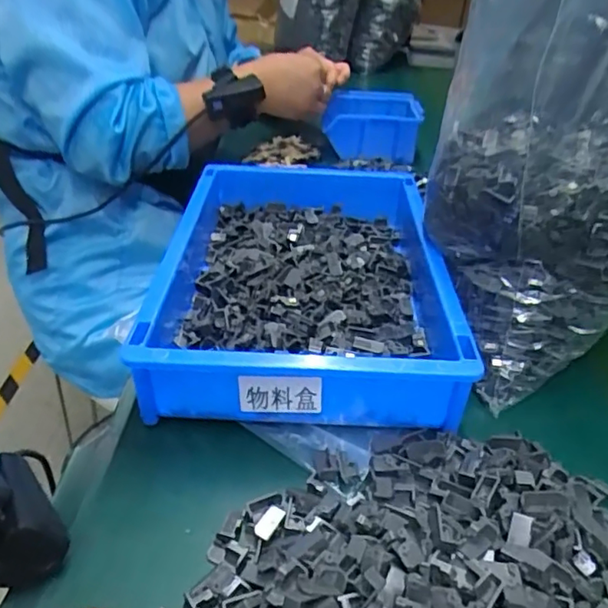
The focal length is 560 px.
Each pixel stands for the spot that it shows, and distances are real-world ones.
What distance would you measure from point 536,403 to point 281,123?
57.8cm

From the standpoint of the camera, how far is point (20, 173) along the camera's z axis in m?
0.76

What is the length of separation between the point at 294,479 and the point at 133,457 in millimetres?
100

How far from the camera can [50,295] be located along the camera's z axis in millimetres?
779

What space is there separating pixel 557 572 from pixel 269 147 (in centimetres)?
66.7

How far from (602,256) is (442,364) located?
0.14 metres

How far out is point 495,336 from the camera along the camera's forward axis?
397mm

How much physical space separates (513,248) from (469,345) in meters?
0.08

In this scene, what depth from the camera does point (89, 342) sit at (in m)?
0.76

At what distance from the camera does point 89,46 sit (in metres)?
0.63

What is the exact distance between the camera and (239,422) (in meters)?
0.36

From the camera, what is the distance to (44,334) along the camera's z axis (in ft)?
2.64

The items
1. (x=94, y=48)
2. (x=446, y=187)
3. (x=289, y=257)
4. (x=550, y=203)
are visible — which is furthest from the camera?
(x=94, y=48)

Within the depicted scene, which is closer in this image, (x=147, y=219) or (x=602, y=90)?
(x=602, y=90)

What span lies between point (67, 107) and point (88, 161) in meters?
0.06

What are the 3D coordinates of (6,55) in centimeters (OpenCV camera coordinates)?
(-34.0, -28.4, 64.5)

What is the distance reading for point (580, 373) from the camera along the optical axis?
0.41m

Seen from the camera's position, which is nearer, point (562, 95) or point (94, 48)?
point (562, 95)

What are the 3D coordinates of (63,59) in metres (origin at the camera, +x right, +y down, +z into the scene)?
(-0.265, -0.270, 0.623)

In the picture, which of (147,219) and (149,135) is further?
(147,219)

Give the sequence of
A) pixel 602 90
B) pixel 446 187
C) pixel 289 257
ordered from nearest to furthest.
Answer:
pixel 602 90, pixel 446 187, pixel 289 257

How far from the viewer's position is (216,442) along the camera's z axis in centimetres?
35.6

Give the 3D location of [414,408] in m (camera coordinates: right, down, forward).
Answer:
(0.068, 0.064, 0.348)
